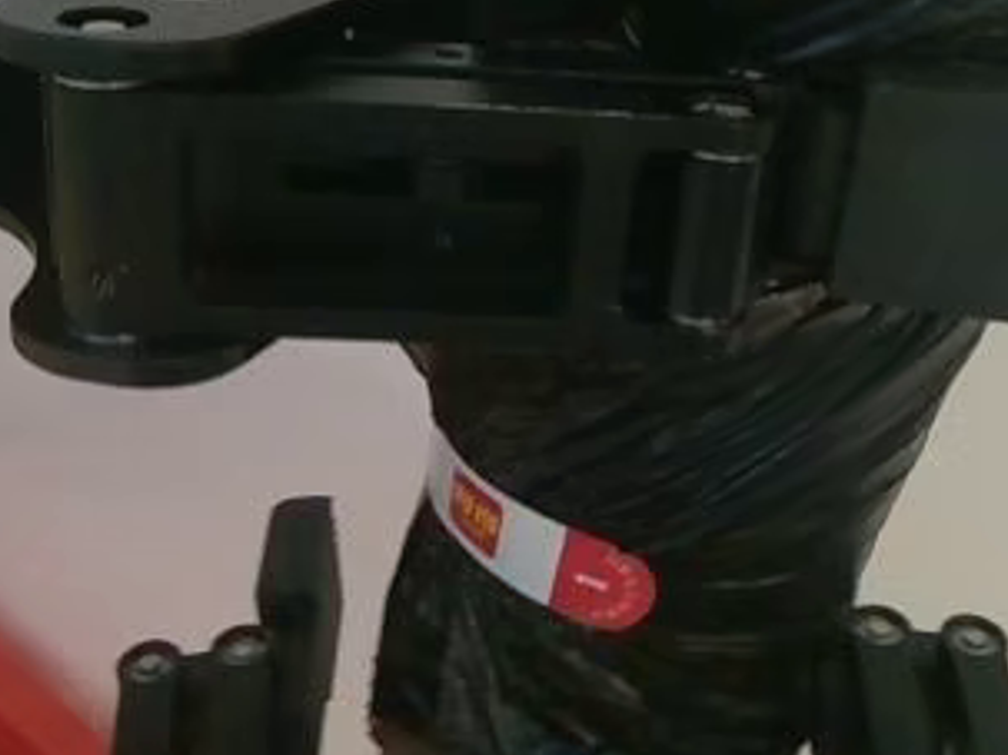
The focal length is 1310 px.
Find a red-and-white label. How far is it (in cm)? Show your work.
Position in the image: (540, 540)
Edges: (428, 483), (643, 615)
Apparent size = √((643 - 428)² + (615 - 483)²) = 252 px
Physical size ≈ 2.8 cm
Distance from the camera = focal length · physical size / apparent size = 1310 · 2.8 / 252 = 14.6 cm
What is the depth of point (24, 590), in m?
0.386
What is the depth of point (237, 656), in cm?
14.4
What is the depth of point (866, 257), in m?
0.111
